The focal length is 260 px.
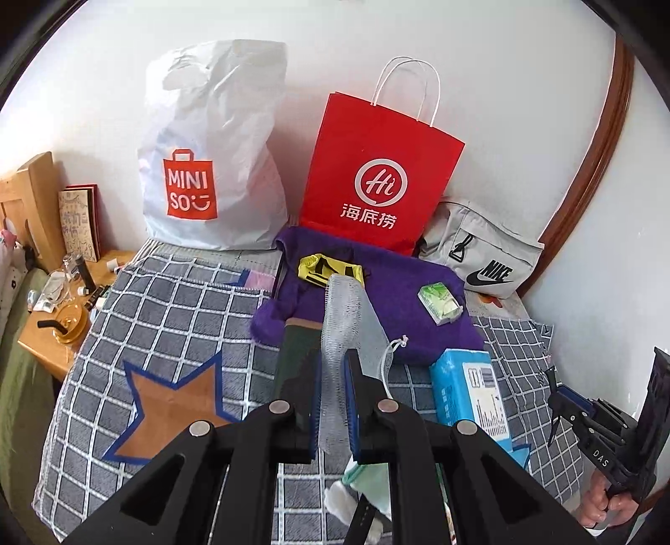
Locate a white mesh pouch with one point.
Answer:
(341, 336)

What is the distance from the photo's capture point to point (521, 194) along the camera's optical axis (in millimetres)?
500

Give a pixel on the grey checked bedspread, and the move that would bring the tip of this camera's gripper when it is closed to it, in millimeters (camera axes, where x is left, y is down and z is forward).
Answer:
[176,319], offset (202, 2, 162)

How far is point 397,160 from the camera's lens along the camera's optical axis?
347mm

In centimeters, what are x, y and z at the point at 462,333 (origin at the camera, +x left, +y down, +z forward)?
(-22.4, 7.1, 39.6)

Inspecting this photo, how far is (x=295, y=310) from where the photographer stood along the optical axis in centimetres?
35.1

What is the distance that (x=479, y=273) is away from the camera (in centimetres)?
47.7

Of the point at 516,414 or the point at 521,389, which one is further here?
the point at 521,389

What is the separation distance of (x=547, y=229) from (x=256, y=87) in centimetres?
82.5

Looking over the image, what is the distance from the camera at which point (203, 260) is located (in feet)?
1.195

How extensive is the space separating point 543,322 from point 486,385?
0.545 meters

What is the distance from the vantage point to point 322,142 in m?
0.333

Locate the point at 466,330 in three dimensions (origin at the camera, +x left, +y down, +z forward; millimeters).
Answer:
(-231, 67, 392)

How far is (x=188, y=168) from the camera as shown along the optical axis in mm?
260

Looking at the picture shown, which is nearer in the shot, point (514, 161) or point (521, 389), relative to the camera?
point (521, 389)

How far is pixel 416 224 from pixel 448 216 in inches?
3.14

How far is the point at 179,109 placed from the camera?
0.202 meters

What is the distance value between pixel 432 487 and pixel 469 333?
1.320ft

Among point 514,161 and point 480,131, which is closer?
point 480,131
